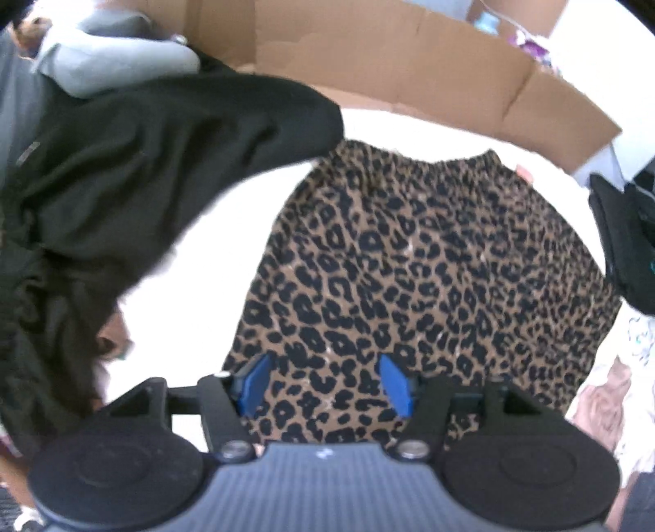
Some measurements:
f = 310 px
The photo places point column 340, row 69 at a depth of 40cm.
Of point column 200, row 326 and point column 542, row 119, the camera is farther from point column 542, row 119.
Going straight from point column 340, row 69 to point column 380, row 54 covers 7cm.
